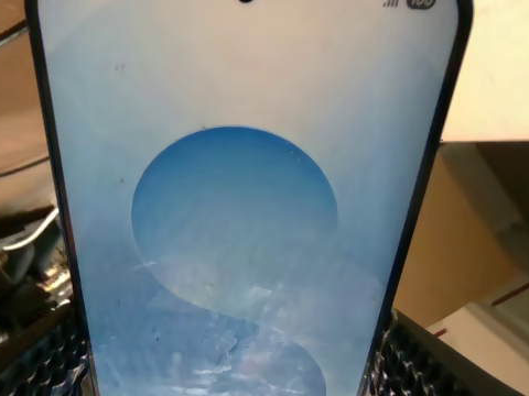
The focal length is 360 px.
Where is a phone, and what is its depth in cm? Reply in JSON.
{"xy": [245, 113], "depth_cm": 6.9}
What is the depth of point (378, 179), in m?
0.07
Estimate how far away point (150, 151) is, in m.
0.07
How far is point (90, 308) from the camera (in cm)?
8.7
